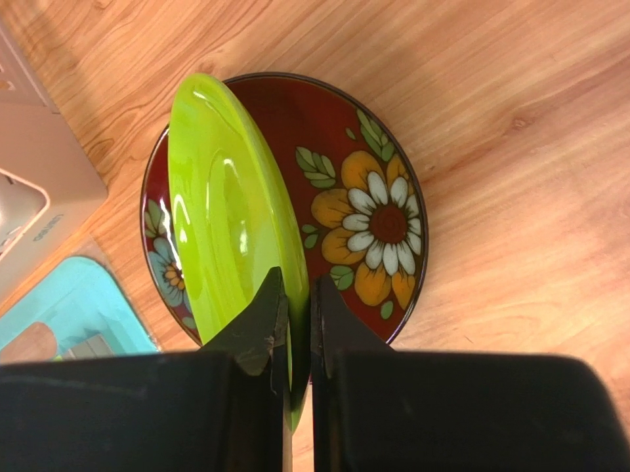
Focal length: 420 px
Compute the depth of the dark red plate at column 373, row 197 in camera coordinates. [cm] Round it.

18

What distance separates the spot at column 199, row 179 from the camera? [cm] Round it.

19

Tell me the depth offset from the spot at column 6, row 79 to the spot at column 59, row 337. [cm] Round it.

5

Where along the depth axis is the table at column 580, row 148, counting from the camera? [cm] Round it.

17

distance from camera to the spot at column 61, row 294? [cm] Round it.

30

